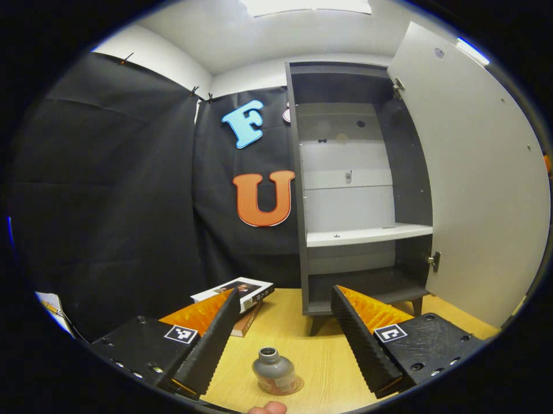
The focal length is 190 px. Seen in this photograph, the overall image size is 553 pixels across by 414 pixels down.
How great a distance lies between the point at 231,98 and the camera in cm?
100.2

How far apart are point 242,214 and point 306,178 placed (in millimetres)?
389

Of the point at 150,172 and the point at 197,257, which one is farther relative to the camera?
the point at 197,257

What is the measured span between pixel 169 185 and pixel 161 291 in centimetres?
57.9

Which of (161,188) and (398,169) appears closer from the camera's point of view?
(398,169)

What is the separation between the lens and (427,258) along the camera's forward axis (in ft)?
1.18

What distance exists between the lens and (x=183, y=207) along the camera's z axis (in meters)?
0.84

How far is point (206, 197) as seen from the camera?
921 millimetres

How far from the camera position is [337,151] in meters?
0.66

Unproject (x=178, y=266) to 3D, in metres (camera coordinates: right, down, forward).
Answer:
(-0.481, 0.323, 0.760)

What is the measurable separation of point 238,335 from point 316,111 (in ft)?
3.15

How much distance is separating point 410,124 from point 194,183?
101.2 centimetres

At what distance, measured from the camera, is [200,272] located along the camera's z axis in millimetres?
852

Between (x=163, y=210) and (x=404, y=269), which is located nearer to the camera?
(x=404, y=269)

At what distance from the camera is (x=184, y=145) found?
2.894 feet

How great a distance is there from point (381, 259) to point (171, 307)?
980mm

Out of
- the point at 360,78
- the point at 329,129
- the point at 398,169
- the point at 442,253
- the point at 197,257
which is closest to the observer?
the point at 442,253

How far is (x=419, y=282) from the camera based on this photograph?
0.39 m

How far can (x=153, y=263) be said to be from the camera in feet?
2.19

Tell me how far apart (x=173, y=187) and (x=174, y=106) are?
560 mm

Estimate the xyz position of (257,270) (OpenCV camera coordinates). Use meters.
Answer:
(-0.100, 0.361, 0.870)

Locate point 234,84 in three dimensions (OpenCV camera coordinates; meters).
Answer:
(-0.448, -1.394, 1.426)

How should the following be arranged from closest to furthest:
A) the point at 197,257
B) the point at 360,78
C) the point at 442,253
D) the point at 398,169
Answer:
the point at 442,253 < the point at 360,78 < the point at 398,169 < the point at 197,257
